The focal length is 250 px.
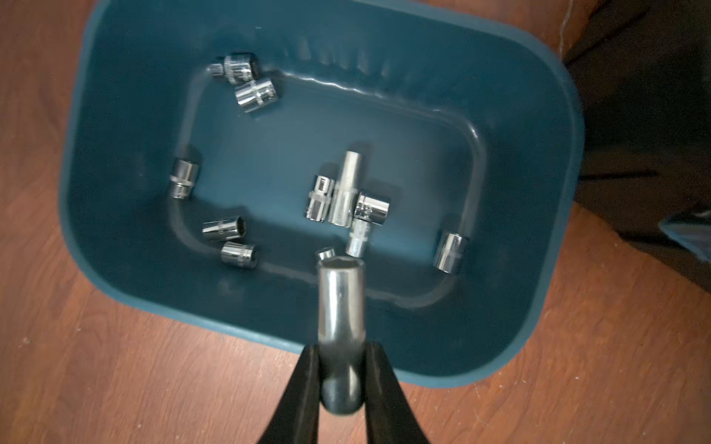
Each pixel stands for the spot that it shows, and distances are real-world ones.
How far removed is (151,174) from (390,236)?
0.561ft

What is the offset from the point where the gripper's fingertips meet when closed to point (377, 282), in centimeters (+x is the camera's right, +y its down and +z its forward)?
(2.2, -0.7, 8.8)

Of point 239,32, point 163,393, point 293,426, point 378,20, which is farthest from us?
point 163,393

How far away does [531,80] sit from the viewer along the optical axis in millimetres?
122

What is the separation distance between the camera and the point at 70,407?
200 millimetres

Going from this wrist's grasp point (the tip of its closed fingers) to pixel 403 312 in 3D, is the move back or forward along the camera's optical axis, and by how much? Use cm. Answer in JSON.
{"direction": "forward", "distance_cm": 8.5}

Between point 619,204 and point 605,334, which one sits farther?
point 605,334

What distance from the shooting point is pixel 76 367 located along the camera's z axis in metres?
0.198

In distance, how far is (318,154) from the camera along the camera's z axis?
179 mm

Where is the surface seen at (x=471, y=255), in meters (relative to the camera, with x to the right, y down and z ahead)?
(0.088, 0.024, 0.175)

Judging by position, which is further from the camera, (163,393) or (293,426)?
(163,393)

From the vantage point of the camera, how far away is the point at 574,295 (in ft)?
0.599

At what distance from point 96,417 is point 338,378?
0.252 metres

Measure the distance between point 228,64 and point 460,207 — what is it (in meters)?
0.183

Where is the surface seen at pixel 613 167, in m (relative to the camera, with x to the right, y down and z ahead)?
(0.122, -0.022, 0.113)

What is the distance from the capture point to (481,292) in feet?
0.514

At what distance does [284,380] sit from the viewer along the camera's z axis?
0.634 ft

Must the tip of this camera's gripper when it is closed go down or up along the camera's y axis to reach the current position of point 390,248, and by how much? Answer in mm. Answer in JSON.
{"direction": "up", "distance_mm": 31}

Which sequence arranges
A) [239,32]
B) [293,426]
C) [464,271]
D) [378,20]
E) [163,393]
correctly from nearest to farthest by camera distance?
1. [293,426]
2. [378,20]
3. [239,32]
4. [464,271]
5. [163,393]

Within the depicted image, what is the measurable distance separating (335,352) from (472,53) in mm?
144

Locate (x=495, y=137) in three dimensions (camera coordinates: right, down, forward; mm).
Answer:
(98, -51, 165)

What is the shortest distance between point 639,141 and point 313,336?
16.0 centimetres

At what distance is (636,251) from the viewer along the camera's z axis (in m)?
0.180

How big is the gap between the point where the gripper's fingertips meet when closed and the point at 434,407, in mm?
143

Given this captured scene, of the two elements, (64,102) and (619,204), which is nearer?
(619,204)

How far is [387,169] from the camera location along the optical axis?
7.03 inches

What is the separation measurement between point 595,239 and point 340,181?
0.617 ft
